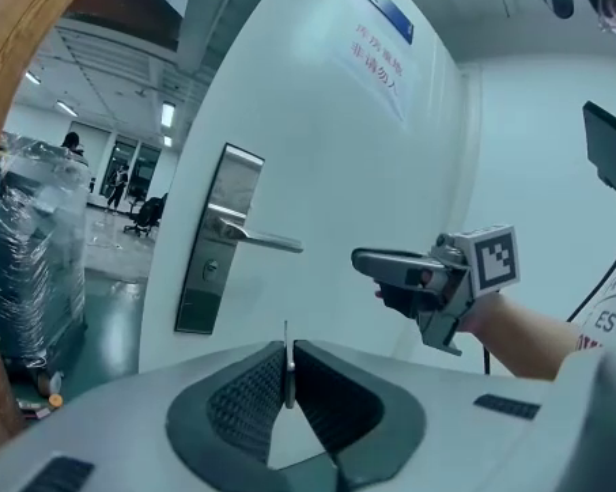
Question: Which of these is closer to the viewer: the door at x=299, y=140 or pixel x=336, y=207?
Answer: The door at x=299, y=140.

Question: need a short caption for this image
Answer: Gripper facing a white door

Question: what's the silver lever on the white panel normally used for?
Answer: opening the door

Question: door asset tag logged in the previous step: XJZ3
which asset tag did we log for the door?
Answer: XJZ3

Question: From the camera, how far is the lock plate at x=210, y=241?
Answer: About 30.3 cm.

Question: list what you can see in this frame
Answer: A white door with a metal handle and a sign, a gripper in front, an arm with a second gripper carrying a black and white marker, a plastic-wrapped item, and a room with people in the background.

